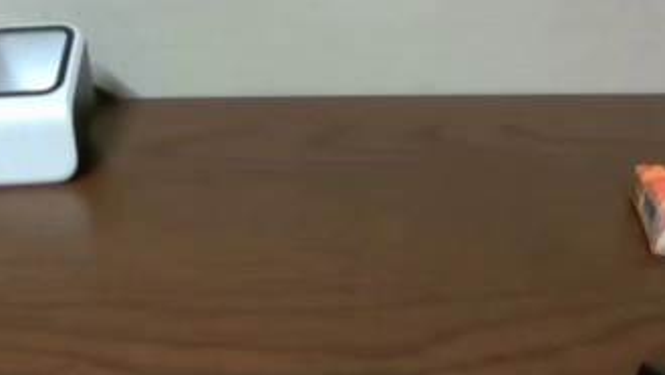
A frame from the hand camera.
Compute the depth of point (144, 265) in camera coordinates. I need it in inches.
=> 15.5
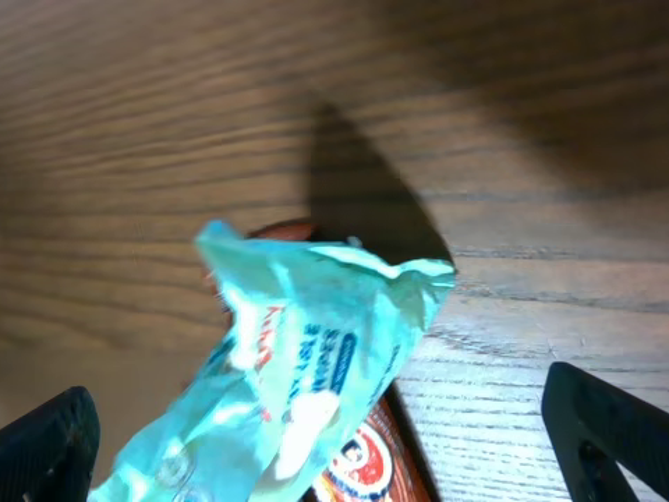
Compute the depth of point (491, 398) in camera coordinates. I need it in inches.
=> 6.3
